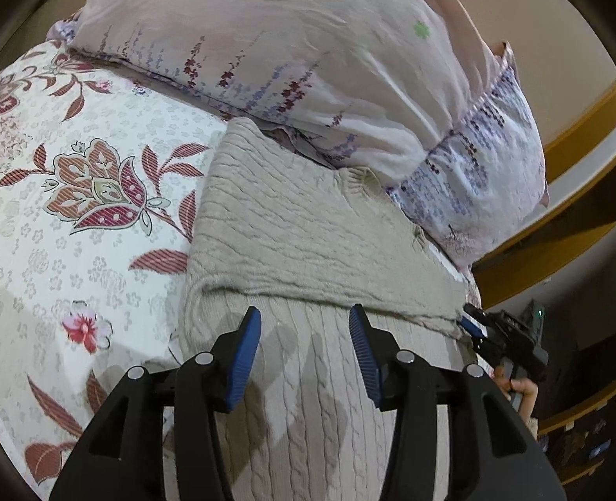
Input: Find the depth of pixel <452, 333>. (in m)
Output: 0.318 meters or so.
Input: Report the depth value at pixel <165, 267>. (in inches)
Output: Roughly 4.6 inches.
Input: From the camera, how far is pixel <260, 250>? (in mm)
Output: 147 millimeters from the camera.
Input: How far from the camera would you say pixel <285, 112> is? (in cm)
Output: About 21.4 centimeters from the camera.
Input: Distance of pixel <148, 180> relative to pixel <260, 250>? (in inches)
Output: The distance is about 3.6 inches.
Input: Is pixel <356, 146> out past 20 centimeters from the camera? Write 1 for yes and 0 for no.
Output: 1
